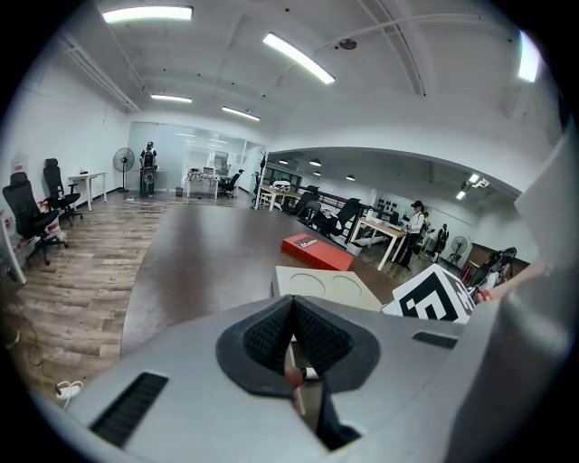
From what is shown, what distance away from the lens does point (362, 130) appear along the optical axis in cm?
214.3

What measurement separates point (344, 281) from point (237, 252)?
0.327 metres

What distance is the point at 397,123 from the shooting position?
1.596m

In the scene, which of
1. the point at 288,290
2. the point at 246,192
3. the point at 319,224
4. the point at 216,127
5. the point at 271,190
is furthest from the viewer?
the point at 246,192

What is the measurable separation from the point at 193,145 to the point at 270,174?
2964 millimetres

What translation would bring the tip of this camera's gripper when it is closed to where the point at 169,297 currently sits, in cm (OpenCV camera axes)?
(-24.0, 7.6, 8.7)

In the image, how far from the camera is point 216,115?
3311 millimetres

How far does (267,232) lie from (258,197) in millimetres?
3233

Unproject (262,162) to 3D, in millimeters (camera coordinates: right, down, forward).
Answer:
(-736, -1908, 3520)

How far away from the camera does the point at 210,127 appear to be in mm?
3435

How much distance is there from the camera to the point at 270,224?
746 millimetres

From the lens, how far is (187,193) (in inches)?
135.21

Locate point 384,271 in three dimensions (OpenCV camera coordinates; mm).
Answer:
(1694, 737, 2093)

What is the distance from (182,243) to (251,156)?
17.876 feet

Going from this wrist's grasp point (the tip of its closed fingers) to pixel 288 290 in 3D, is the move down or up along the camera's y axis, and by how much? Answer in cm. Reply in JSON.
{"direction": "down", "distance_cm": 6.3}

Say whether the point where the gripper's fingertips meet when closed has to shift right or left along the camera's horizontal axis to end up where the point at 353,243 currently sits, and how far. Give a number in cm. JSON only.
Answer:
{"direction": "right", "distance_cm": 118.0}

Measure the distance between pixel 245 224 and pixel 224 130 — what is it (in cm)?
495.0

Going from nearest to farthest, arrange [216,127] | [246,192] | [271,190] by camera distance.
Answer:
[271,190]
[216,127]
[246,192]

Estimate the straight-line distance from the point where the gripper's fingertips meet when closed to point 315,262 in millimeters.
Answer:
344

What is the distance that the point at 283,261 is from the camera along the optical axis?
43.9cm

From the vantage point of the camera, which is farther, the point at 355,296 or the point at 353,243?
the point at 353,243

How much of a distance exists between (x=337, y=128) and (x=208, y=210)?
328.9 centimetres

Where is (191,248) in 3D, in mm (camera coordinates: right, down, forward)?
(-301, 54, 364)

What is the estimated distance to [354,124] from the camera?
2.249 metres

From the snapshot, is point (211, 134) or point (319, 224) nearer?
point (319, 224)

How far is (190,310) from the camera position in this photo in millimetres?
193

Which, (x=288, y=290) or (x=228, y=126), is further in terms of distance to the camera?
(x=228, y=126)
